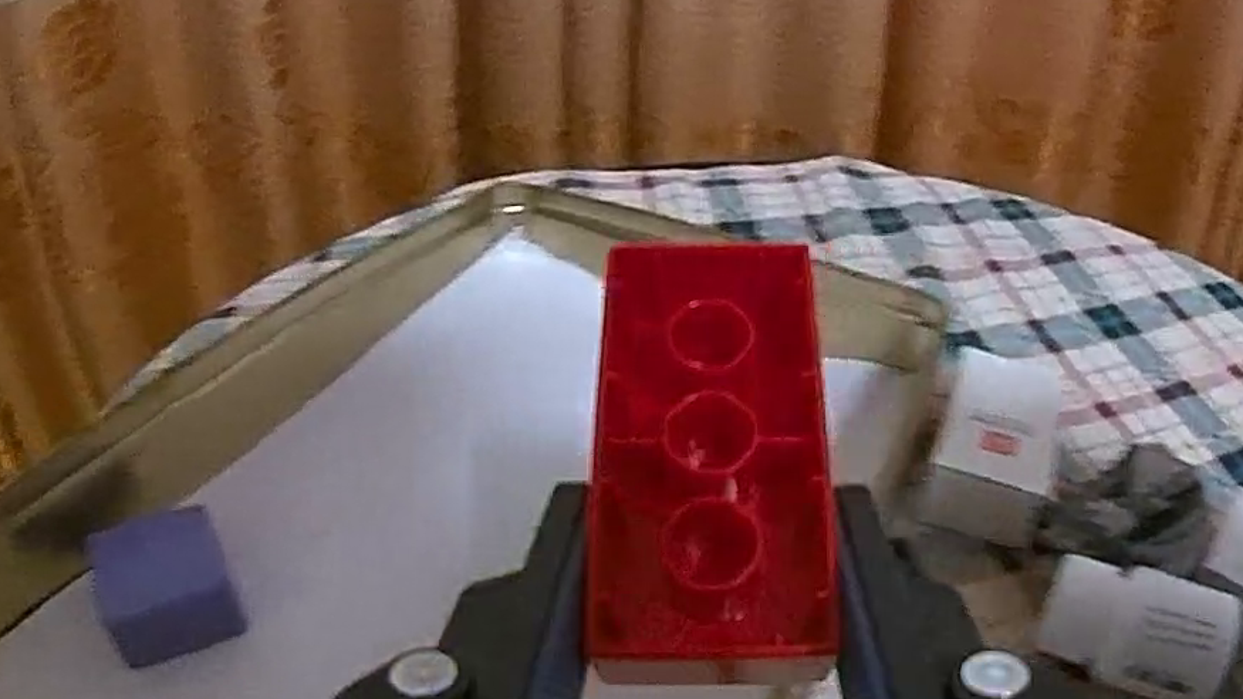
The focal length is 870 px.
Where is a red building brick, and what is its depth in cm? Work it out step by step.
Location: (710, 442)
Edges: (590, 460), (828, 460)
Size in the image = 828 - 590 = 238 px
Actual size ≈ 3.2 cm
Depth = focal length · actual size / size in the image = 870 · 3.2 / 238 = 11.7 cm
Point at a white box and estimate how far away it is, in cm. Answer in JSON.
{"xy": [999, 442], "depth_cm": 27.3}
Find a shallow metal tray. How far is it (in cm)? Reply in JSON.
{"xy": [23, 530], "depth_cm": 17.6}
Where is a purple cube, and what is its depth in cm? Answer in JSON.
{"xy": [165, 584], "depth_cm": 18.5}
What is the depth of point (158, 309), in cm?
66.3
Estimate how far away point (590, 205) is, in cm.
35.5
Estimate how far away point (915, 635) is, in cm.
8.7
